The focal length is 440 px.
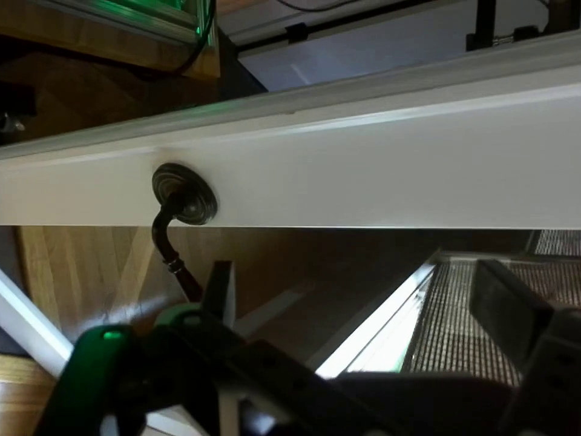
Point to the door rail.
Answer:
(365, 145)

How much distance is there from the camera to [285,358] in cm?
9.4

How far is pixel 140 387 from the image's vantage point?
0.110 m

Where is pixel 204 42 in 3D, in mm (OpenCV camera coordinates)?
(-127, -260, 655)

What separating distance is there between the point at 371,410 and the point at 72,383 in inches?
2.40

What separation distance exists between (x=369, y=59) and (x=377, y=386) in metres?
1.842

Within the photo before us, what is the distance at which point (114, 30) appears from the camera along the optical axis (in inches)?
21.85

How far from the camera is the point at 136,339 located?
10.9 cm

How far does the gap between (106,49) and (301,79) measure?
4.879 ft

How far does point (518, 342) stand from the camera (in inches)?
5.26

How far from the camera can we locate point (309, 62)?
6.080ft

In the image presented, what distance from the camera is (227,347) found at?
10.0 centimetres

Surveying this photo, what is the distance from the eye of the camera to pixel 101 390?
3.47 inches

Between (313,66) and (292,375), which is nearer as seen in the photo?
(292,375)

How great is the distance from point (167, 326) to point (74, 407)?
0.033 meters

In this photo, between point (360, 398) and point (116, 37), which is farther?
point (116, 37)

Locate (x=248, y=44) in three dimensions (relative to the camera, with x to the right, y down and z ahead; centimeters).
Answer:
(-17.5, -71.7, 183.5)
